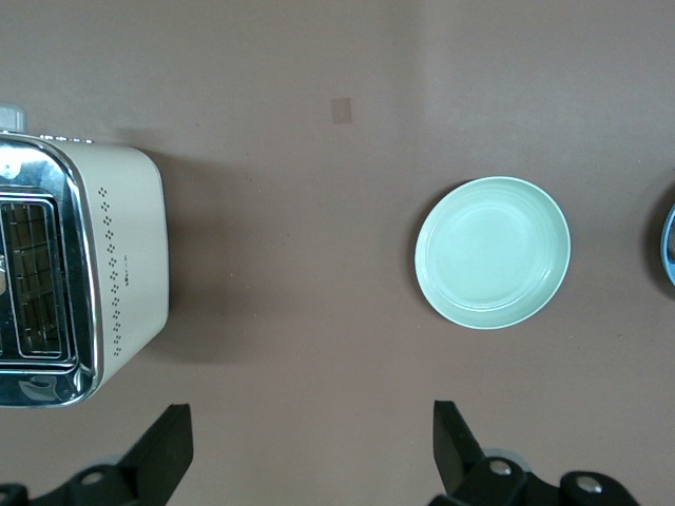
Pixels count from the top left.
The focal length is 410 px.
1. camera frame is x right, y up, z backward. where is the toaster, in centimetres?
(-22.0, 0.3, -35.0)
